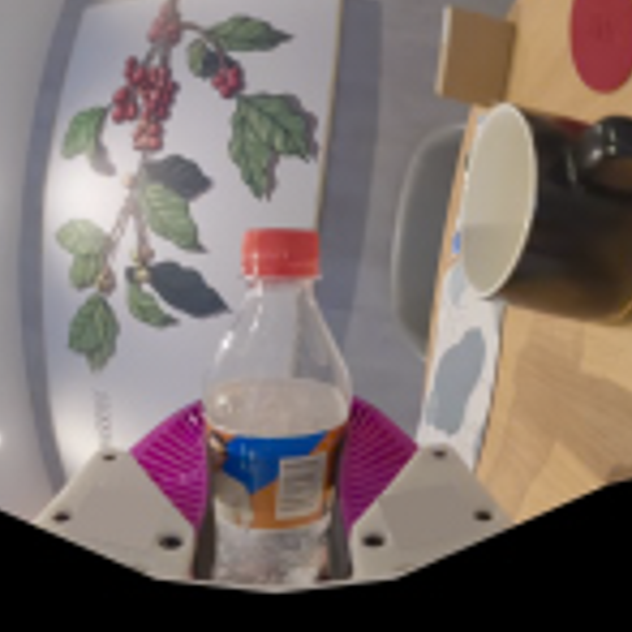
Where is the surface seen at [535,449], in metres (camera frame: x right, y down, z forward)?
(0.162, 0.105, 0.227)

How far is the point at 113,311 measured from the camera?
1412 mm

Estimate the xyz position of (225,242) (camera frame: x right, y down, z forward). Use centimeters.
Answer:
(-32.2, -25.8, 130.1)

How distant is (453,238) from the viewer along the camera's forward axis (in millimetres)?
530

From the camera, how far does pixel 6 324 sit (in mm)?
1477

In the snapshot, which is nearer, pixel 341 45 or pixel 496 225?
pixel 496 225

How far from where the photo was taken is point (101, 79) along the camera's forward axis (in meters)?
1.162

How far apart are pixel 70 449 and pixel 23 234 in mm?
1191

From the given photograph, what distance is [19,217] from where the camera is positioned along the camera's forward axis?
4.615 ft

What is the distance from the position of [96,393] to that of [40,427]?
2.124 ft

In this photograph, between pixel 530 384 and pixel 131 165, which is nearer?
pixel 530 384

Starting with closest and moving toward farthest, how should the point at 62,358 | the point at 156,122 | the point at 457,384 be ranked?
the point at 457,384 → the point at 156,122 → the point at 62,358

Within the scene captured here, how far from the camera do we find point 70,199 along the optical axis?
130.9 cm

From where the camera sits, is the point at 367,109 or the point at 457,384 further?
the point at 367,109

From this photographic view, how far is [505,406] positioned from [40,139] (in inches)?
77.18

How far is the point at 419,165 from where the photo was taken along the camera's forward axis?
1.026 meters

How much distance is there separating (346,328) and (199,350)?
1.854 ft

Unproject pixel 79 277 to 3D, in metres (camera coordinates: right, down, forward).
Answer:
(-1.015, -0.133, 1.392)

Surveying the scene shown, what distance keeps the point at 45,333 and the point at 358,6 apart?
6.650 ft

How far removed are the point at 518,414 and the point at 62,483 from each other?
2521mm

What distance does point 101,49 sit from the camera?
1123mm

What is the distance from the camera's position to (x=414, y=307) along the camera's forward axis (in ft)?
3.759

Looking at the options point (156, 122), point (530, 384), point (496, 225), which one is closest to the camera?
point (496, 225)
